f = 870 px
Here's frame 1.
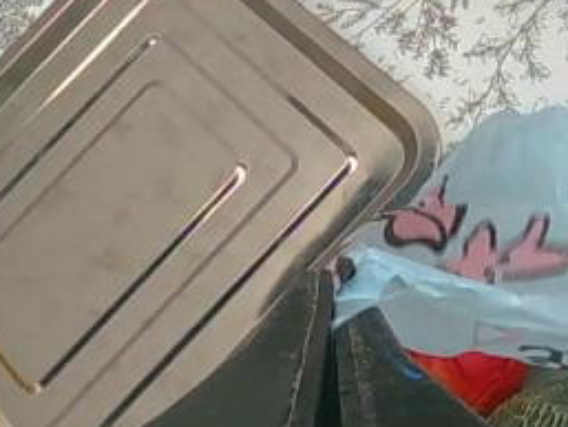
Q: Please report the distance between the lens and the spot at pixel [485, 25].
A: Somewhere near 46.9 centimetres.
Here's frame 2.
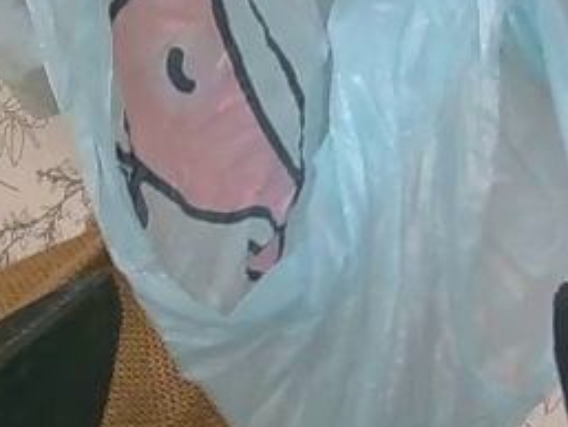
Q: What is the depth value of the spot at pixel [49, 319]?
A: It's about 12.1 centimetres away.
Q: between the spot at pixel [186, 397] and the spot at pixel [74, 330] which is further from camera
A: My answer is the spot at pixel [186, 397].
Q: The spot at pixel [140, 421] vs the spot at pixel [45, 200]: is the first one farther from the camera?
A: No.
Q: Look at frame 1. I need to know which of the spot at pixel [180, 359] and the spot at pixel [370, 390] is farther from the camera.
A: The spot at pixel [180, 359] is farther.
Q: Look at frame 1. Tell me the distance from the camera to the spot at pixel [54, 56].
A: I'd say 54.5 centimetres.
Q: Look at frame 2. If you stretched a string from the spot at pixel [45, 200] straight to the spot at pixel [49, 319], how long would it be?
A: Around 24.1 centimetres, point to point.
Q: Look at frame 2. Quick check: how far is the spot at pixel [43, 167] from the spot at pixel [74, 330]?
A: approx 23.5 centimetres
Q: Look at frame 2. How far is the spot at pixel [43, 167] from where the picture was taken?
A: The camera is 35.2 centimetres from the spot at pixel [43, 167].
